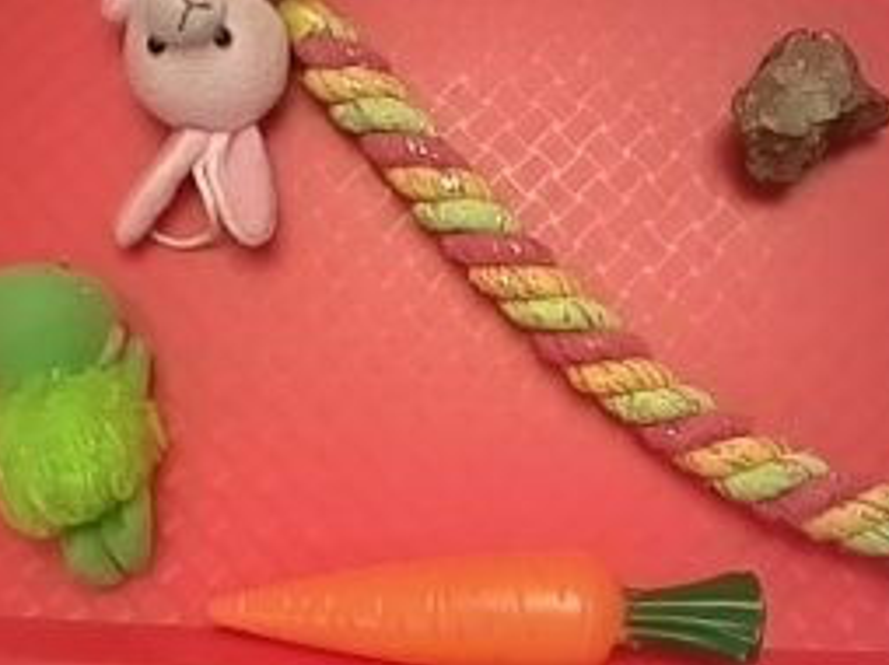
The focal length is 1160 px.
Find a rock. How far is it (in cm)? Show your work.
Location: (810, 106)
Edge pixels: (740, 137), (860, 66)
Size in the image = √((860 − 740)² + (137 − 66)²) = 139 px
Physical size ≈ 3.2 cm
Depth = focal length × physical size ÷ size in the image = 1160 × 3.2 ÷ 139 = 26.7 cm
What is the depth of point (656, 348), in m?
0.287
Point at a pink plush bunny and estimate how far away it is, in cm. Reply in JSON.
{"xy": [204, 5], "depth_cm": 27.0}
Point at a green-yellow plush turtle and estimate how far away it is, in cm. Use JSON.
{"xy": [50, 425], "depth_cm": 26.6}
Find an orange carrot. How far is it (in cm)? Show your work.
Location: (484, 614)
Edge pixels: (211, 616), (764, 616)
Size in the image = 764 − 211 = 553 px
Physical size ≈ 12.9 cm
Depth = focal length × physical size ÷ size in the image = 1160 × 12.9 ÷ 553 = 27.1 cm
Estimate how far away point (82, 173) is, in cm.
29.3
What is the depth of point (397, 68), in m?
0.294
